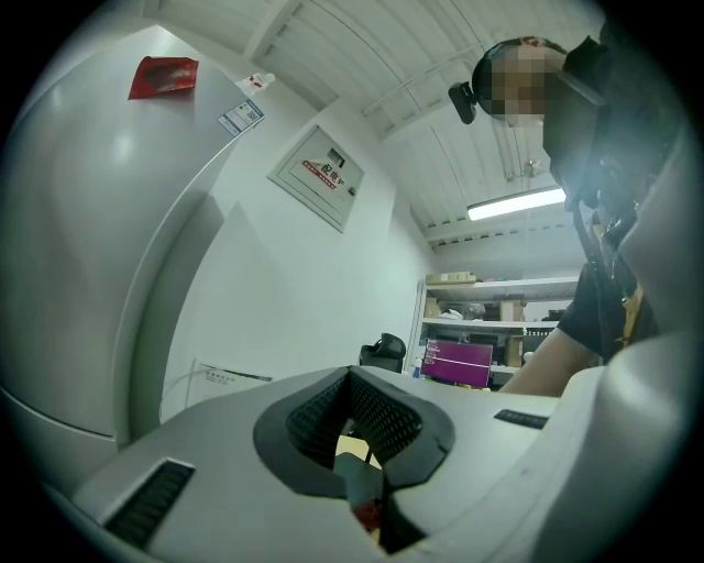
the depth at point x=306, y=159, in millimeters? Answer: 753
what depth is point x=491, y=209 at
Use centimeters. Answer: 129.6
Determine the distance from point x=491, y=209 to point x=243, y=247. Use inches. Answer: 80.3
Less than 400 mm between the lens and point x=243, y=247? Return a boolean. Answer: False
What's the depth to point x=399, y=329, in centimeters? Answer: 171.1
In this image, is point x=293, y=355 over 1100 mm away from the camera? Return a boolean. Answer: False
